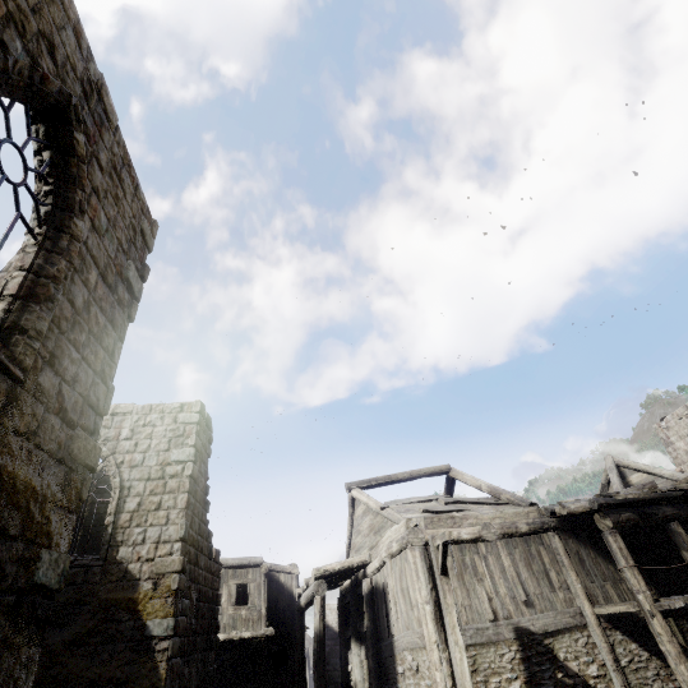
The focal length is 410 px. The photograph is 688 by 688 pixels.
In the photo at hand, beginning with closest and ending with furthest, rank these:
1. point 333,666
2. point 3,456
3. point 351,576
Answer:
point 3,456 < point 351,576 < point 333,666

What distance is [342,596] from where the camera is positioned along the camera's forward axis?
19817 mm

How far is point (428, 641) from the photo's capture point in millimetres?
11425

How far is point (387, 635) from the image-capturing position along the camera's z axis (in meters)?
14.2

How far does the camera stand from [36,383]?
13.5 ft

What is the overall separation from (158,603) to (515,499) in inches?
474

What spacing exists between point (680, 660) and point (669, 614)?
38.0 inches

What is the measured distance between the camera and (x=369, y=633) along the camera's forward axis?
15360 millimetres

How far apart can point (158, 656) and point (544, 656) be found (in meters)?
10.1

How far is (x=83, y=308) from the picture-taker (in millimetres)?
5050

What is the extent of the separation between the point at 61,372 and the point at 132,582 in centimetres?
856

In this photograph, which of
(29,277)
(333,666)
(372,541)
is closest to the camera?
(29,277)

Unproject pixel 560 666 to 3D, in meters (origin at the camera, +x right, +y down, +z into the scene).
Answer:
(5.78, 8.65, 11.95)

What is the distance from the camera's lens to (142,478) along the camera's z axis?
39.1 ft

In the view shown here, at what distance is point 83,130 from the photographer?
16.5 feet

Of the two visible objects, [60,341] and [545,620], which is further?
[545,620]

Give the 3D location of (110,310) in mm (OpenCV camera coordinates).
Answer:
(-3476, -510, 5822)

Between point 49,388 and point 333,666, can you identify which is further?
point 333,666

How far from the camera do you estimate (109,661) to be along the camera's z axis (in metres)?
9.69

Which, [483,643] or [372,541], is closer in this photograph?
[483,643]

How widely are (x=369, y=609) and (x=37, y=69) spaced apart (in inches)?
700

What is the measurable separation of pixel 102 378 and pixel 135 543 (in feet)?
24.9

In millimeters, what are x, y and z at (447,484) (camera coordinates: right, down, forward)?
(4738, 6485, 19929)
